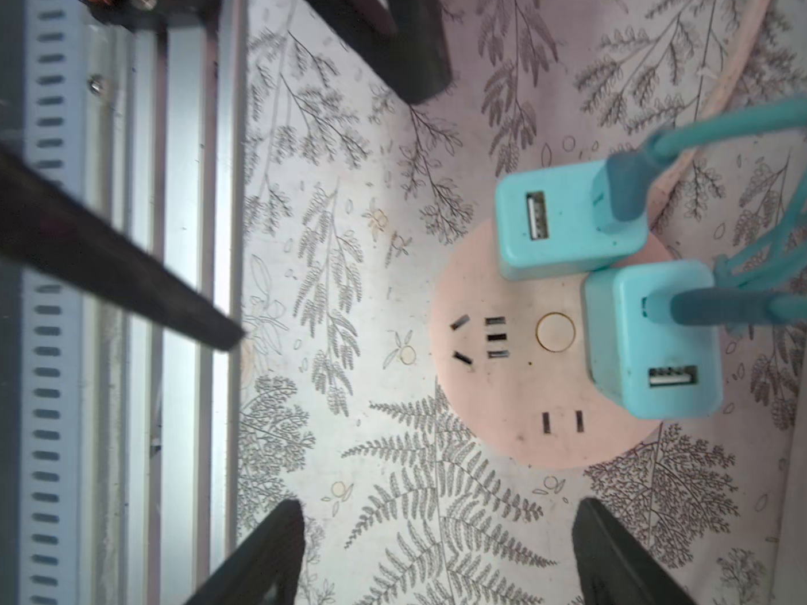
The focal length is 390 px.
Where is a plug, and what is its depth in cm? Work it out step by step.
Position in the image: (653, 360)
Endpoints: (647, 264), (659, 419)
Span in pixels = sqrt((659 - 647)**2 + (419 - 264)**2) = 155 px
Physical span ~ 4.0 cm
Distance = focal length * physical span / span in pixels = 390 * 4.0 / 155 = 10.1 cm
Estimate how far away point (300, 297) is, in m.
0.20
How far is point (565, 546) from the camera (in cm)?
18.0
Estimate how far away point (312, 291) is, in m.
0.20
